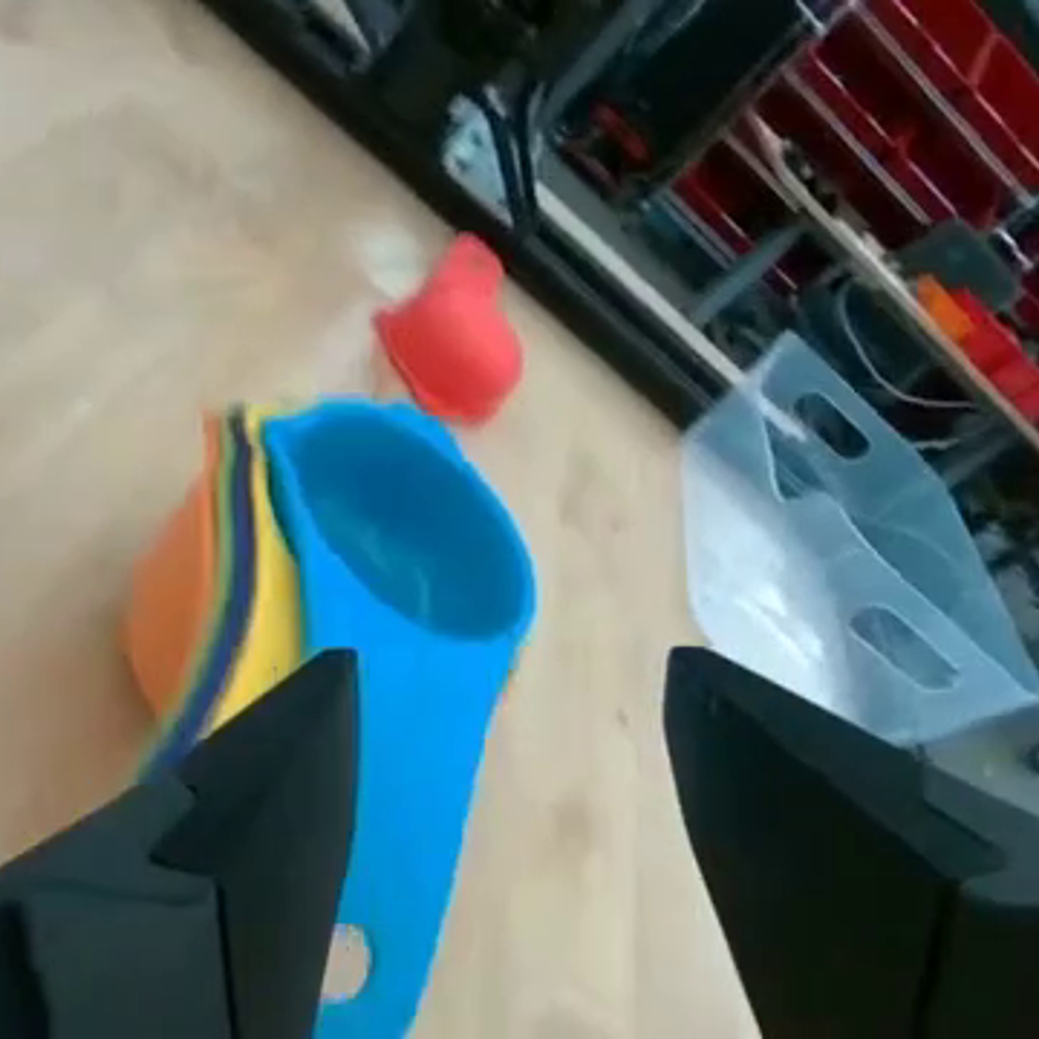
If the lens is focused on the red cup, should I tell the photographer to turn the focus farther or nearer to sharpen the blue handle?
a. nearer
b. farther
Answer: a. nearer
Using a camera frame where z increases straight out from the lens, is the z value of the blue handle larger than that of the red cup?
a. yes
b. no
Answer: b. no
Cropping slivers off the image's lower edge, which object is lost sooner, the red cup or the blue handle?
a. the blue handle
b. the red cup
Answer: a. the blue handle
